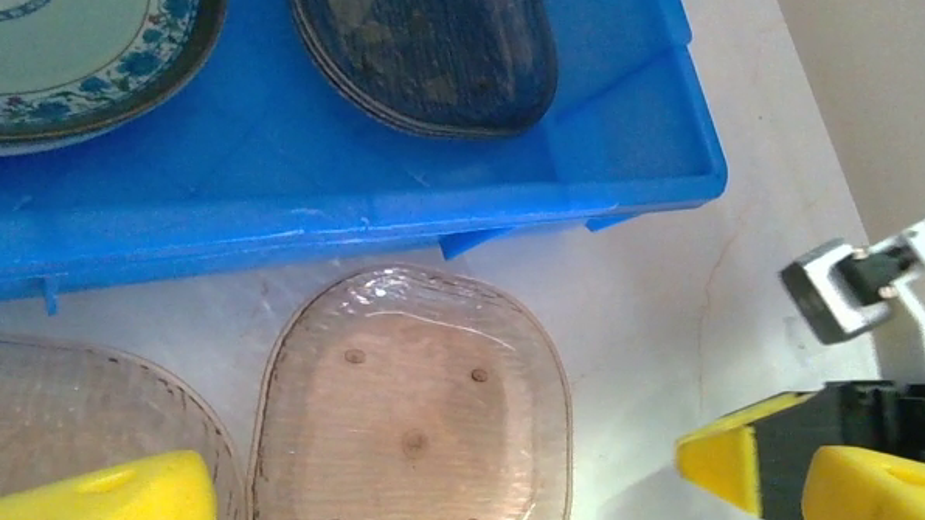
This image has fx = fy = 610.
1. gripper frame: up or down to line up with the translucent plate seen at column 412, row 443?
down
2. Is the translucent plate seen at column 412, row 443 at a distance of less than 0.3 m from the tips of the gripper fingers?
yes
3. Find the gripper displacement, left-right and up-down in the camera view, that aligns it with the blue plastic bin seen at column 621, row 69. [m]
0.058 m right, 0.023 m up
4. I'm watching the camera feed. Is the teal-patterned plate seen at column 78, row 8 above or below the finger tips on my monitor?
above
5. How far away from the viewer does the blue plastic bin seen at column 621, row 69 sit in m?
roughly 0.303 m
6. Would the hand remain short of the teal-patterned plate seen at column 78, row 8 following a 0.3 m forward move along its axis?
no
